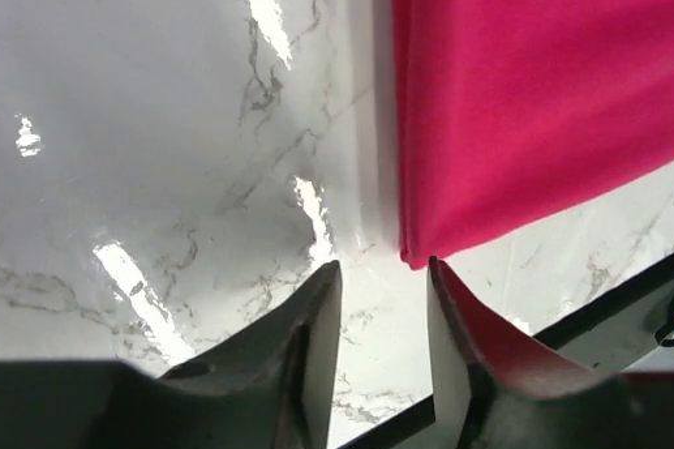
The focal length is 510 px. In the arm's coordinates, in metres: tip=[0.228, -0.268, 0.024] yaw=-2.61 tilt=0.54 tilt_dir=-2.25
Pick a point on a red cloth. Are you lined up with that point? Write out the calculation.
Red cloth: at (583, 37)
Spot straight below the gripper: (356, 241)
Offset right in the picture ≈ 0.069 m
Offset up in the picture ≈ 0.054 m
Picture right, in the arm's axes = (cos(yaw), sin(yaw)) = (cos(-2.61), sin(-2.61)) = (-0.862, -0.507)
Picture up, in the arm's axes = (-sin(yaw), cos(yaw)) = (0.507, -0.862)
Move = offset right * picture right + offset up * picture up = 0.069 * (-0.862, -0.507) + 0.054 * (0.507, -0.862) = (-0.032, -0.082) m
Goal = tip + move = (0.228, -0.268) + (-0.032, -0.082) = (0.196, -0.350) m
Length of the move = sqrt((-0.032)^2 + (-0.082)^2) = 0.088 m
Lined up (within 0.02 m)? 0.088 >= 0.02, so no
